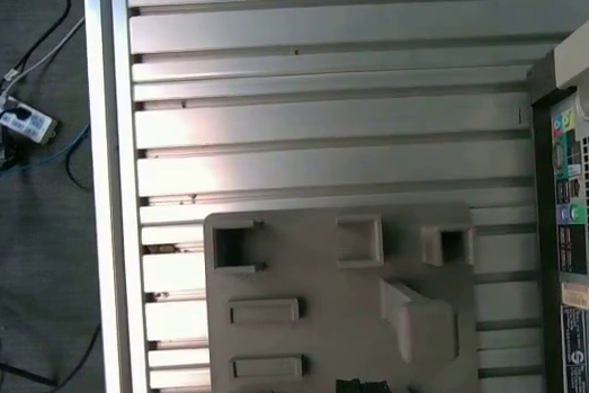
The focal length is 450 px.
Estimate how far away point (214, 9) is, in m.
0.371
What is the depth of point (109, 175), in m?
0.365
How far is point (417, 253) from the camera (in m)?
0.363
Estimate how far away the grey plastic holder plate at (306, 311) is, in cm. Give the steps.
True size ≈ 21.5 cm
Edges: (210, 330), (474, 317)
Size in the image = √((474 − 210)² + (330 − 317)²) = 264 px
Depth = focal length × true size / size in the image = 450 × 21.5 / 264 = 36.6 cm
